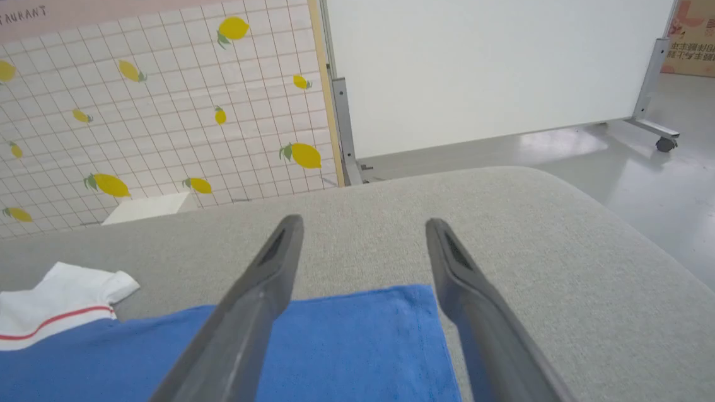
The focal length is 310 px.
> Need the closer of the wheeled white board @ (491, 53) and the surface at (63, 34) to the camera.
Going with the surface at (63, 34).
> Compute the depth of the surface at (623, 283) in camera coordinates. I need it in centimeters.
Roughly 27.6 cm from the viewpoint.
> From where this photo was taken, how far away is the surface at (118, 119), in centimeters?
Maybe 81.1 cm.
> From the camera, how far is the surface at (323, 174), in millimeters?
Estimated at 985 mm.
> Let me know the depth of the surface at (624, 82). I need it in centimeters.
Depth: 112.6 cm.
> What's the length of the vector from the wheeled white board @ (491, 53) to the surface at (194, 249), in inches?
Just about 41.5 in.
